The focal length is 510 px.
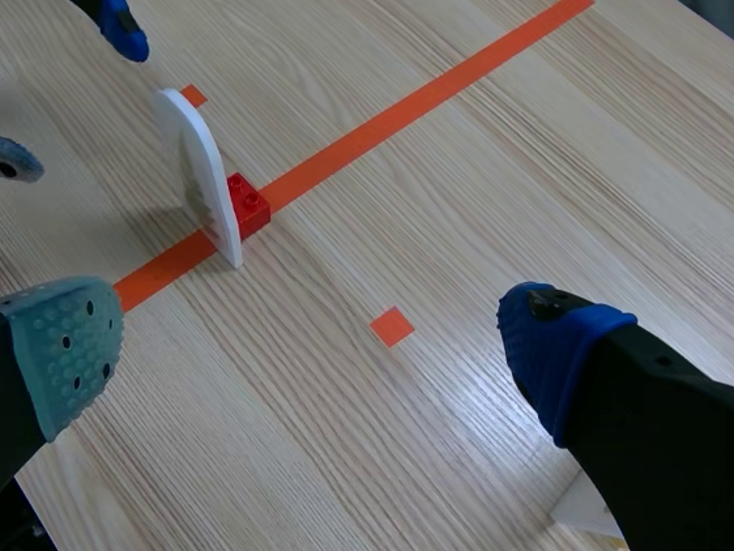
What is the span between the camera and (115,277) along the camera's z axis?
0.305 m

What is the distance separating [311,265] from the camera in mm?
320

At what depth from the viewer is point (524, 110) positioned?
385mm

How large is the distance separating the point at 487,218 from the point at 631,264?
0.100 meters

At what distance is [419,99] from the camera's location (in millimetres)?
380

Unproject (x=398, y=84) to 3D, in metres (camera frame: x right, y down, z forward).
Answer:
(0.024, -0.143, 0.384)

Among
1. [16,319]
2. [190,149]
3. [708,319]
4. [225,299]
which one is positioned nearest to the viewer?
[16,319]

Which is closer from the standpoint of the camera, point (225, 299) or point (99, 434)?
point (99, 434)

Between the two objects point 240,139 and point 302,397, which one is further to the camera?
point 240,139

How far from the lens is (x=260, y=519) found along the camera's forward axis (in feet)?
0.857

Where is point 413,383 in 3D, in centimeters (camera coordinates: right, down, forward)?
(2.7, 6.3, 29.7)

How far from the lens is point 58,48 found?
1.214 ft

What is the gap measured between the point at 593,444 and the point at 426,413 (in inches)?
8.20

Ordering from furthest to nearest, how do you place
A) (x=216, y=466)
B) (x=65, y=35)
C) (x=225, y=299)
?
(x=65, y=35), (x=225, y=299), (x=216, y=466)

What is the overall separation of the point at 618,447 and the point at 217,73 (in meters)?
0.372

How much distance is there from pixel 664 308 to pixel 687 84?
0.202 metres

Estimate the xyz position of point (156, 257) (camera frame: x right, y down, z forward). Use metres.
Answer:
(-0.130, -0.011, 0.312)

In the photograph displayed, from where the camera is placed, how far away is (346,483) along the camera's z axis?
272 mm

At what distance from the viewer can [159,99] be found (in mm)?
231

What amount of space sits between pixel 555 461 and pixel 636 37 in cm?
35.3

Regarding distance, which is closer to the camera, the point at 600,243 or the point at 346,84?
the point at 600,243

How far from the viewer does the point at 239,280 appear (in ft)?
1.023

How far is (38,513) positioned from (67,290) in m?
0.228
